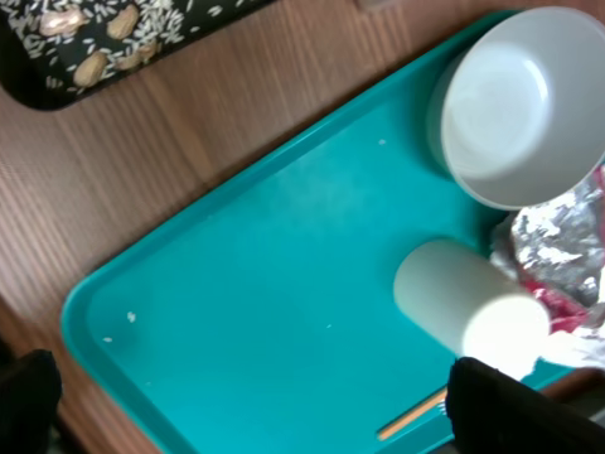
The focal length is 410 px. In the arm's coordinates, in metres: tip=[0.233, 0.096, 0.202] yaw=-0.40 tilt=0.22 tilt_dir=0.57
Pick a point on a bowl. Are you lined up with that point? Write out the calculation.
Bowl: pixel (532, 107)
Where the gripper would land: (218, 197)
Gap right in the image ≈ 0.229 m
Gap up in the image ≈ 0.063 m
Image right, in the arm's axes = (cos(yaw), sin(yaw)) = (cos(-0.40), sin(-0.40)) = (0.921, -0.389)
Image up, in the arm's axes = (-sin(yaw), cos(yaw)) = (0.389, 0.921)
Move = gap right × image right + gap up × image up = 0.229 × (0.921, -0.389) + 0.063 × (0.389, 0.921) = (0.235, -0.031) m
Target = tip + move = (0.233, 0.096) + (0.235, -0.031) = (0.468, 0.065) m
Length of the move = √(0.235² + (-0.031)²) = 0.237 m
Lined up (within 0.02 m)? 0.237 ≥ 0.02, so no
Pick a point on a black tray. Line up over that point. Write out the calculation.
Black tray: pixel (33, 61)
Where the gripper would land: (218, 197)
Gap right in the image ≈ -0.116 m
Gap up in the image ≈ 0.089 m
Image right, in the arm's axes = (cos(yaw), sin(yaw)) = (cos(-0.40), sin(-0.40)) = (0.921, -0.389)
Image up, in the arm's axes = (-sin(yaw), cos(yaw)) = (0.389, 0.921)
Move = gap right × image right + gap up × image up = -0.116 × (0.921, -0.389) + 0.089 × (0.389, 0.921) = (-0.072, 0.127) m
Target = tip + move = (0.233, 0.096) + (-0.072, 0.127) = (0.161, 0.223) m
Length of the move = √((-0.072)² + 0.127²) = 0.146 m
Already lined up (within 0.02 m)? 0.146 ≥ 0.02, so no
